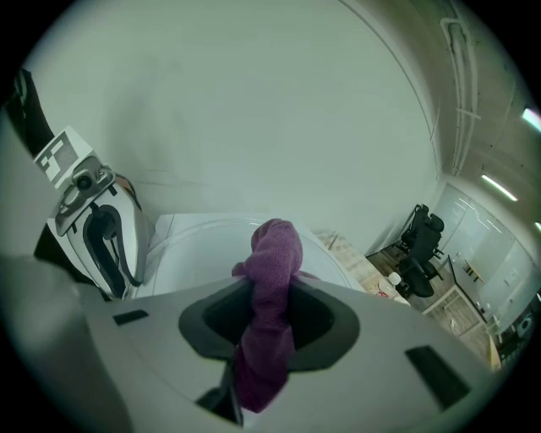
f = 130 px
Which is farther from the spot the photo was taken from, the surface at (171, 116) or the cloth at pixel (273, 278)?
The surface at (171, 116).

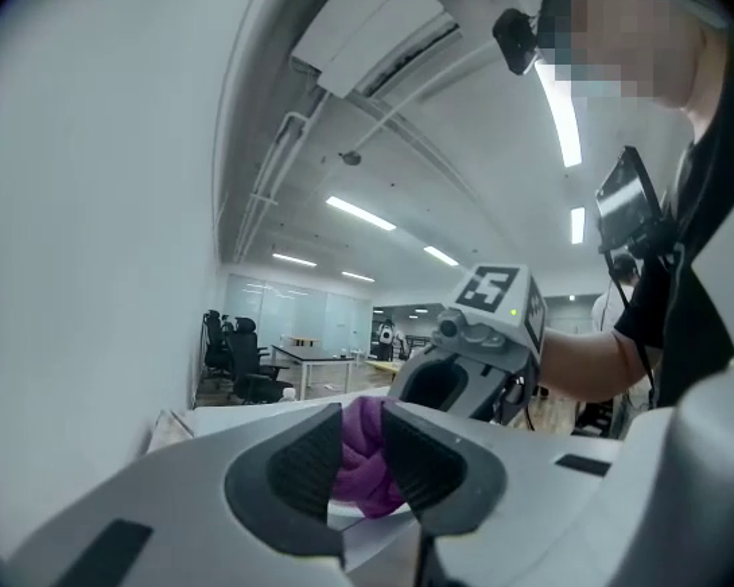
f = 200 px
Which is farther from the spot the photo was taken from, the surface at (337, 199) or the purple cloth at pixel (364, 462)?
The surface at (337, 199).

